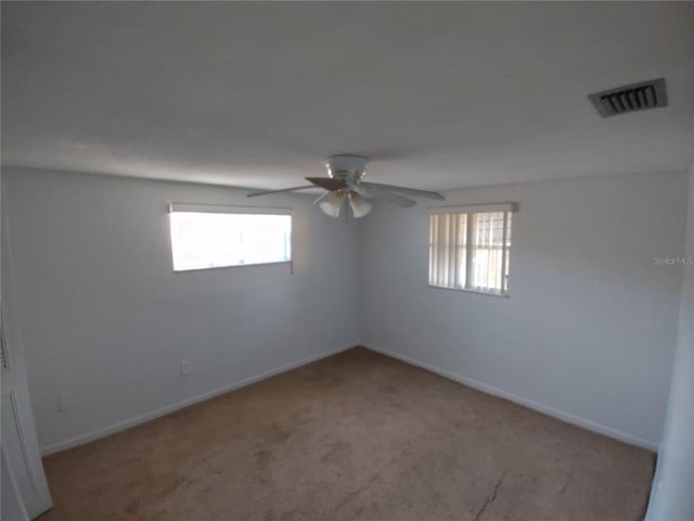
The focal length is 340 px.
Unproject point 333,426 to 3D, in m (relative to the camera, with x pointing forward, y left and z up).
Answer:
(2.97, 0.12, -1.46)

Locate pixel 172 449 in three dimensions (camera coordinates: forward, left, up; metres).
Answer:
(2.64, 1.37, -1.49)

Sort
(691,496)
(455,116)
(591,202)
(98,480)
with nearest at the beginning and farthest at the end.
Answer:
1. (691,496)
2. (455,116)
3. (98,480)
4. (591,202)

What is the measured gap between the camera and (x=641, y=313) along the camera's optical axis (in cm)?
263

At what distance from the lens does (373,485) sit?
226cm

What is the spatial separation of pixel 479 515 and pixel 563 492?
25.2 inches

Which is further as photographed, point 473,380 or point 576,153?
point 473,380

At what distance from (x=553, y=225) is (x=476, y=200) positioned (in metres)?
0.76

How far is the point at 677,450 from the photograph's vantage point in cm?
139

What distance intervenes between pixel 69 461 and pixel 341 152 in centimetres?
300

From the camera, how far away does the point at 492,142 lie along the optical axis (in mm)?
1724

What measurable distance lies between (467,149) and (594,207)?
5.47 ft

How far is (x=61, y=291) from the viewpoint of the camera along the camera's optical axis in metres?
2.57

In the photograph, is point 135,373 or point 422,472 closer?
point 422,472

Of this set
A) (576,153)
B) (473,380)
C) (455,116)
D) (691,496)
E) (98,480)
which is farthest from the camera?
(473,380)

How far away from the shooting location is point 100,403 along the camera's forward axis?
9.21 feet

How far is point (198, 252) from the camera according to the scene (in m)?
3.32

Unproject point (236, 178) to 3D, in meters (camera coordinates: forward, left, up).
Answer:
(2.87, 0.94, 0.70)

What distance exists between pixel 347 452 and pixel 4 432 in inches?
84.5

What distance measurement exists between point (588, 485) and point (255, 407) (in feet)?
8.93

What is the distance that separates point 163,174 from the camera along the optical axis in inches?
104

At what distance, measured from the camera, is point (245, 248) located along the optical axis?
145 inches

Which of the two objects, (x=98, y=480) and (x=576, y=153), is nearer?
(x=576, y=153)
